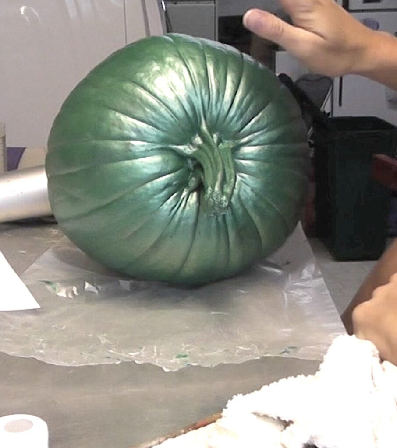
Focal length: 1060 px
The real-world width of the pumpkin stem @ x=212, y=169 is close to 4.3 centimetres.
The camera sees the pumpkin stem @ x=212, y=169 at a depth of 114.5 centimetres.
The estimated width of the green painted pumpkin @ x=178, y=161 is 29.5 centimetres.
